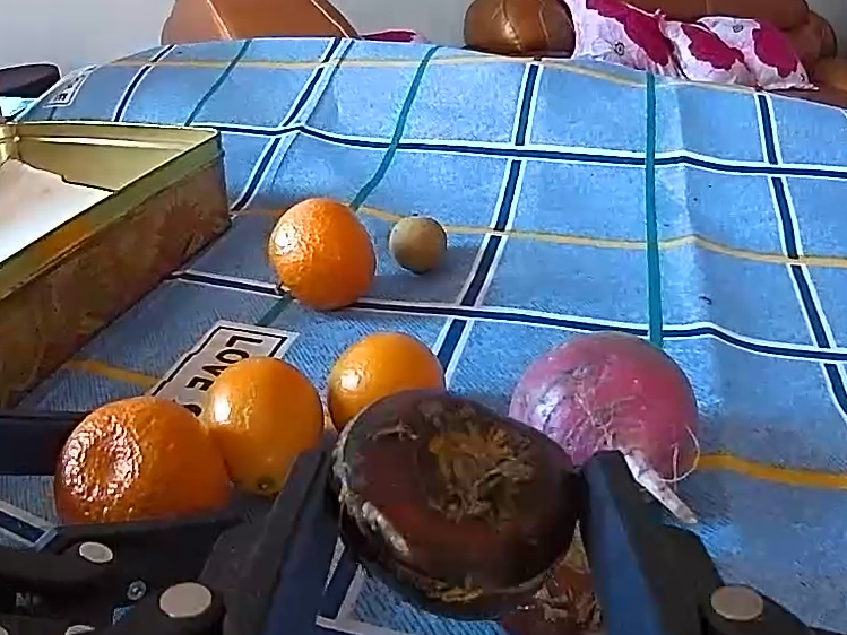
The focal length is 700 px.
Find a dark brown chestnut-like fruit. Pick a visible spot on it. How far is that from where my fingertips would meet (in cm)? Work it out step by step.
Where the fingertips would meet: at (460, 479), depth: about 12.9 cm
Dark brown chestnut-like fruit: at (458, 497), depth: about 10.2 cm
Forward = object depth - fingertip depth = 10.2 - 12.9 = -2.7 cm
Right of the fingertips: about -0.1 cm
Down from the fingertips: about -0.5 cm
Straight-line distance = sqrt(forward^2 + right^2 + down^2) = sqrt((-2.7)^2 + (-0.1)^2 + (-0.5)^2) = 2.7 cm
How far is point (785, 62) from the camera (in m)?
2.655
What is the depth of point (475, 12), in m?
2.657
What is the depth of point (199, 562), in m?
0.143
